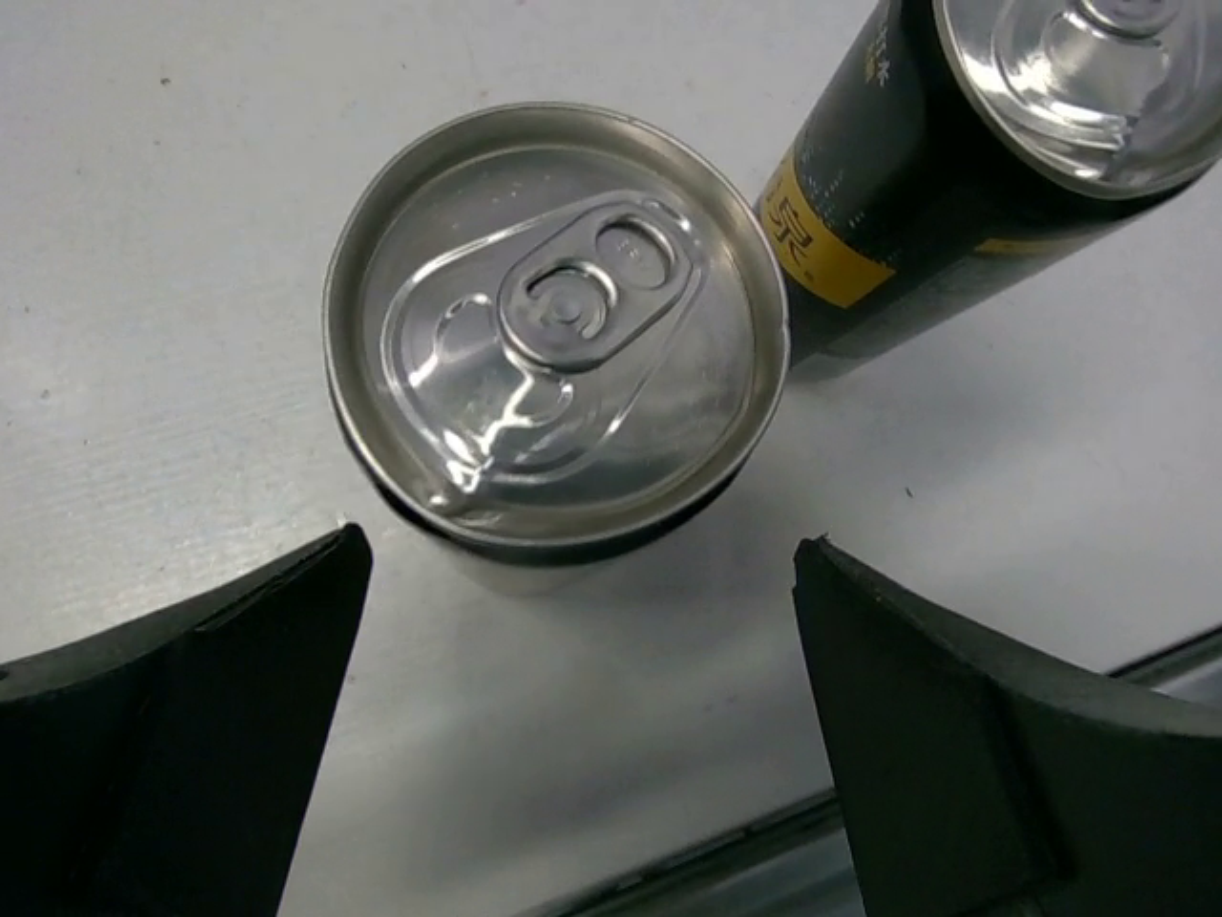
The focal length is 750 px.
Operator: please estimate depth for the dark silver-topped can
Robot: Approximately 8.4cm.
Operator: the dark silver-topped can, width
Robot: Approximately 5.3cm.
